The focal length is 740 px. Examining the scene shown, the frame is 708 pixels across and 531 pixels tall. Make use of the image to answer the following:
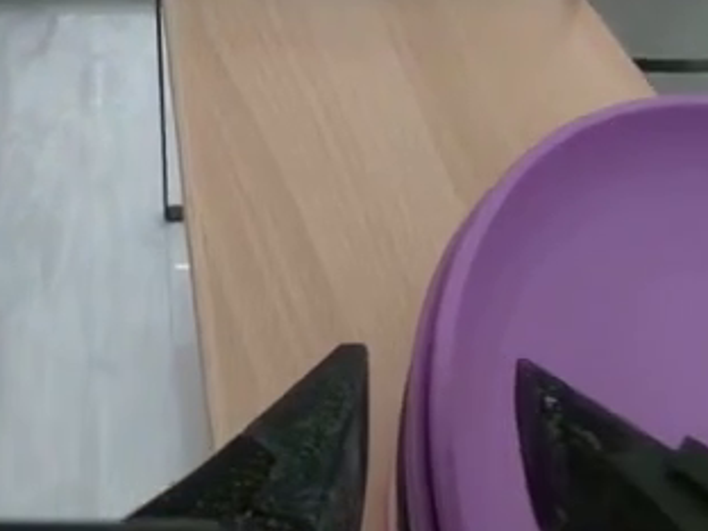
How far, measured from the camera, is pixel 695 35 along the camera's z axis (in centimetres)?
224.9

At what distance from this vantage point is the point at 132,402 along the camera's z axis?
33.5 cm

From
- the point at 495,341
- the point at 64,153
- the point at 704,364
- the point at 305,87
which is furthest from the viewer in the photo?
the point at 64,153

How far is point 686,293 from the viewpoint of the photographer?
17.3 centimetres

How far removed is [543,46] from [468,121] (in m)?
0.069

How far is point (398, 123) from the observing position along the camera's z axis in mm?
258

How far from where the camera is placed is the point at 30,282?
1.199 feet

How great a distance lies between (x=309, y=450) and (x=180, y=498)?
14mm

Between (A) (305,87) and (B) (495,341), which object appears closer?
(B) (495,341)

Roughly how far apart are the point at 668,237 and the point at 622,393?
0.041 meters

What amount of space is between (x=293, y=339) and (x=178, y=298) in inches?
7.62

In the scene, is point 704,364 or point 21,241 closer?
point 704,364

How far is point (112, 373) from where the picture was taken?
34.2 cm

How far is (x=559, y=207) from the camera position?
0.160m

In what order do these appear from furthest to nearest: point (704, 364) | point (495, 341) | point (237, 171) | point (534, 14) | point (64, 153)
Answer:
point (64, 153)
point (534, 14)
point (237, 171)
point (704, 364)
point (495, 341)

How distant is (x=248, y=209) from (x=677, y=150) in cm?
11.9

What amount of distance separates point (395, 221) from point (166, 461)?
0.165 metres

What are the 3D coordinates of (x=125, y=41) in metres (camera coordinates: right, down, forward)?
(-0.155, -0.152, 0.494)

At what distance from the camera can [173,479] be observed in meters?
0.316

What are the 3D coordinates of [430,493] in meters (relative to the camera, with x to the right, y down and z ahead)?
(0.011, 0.032, 0.104)

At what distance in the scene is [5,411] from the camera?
1.059ft

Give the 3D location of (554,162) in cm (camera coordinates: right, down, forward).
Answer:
(4.2, -2.2, 15.3)
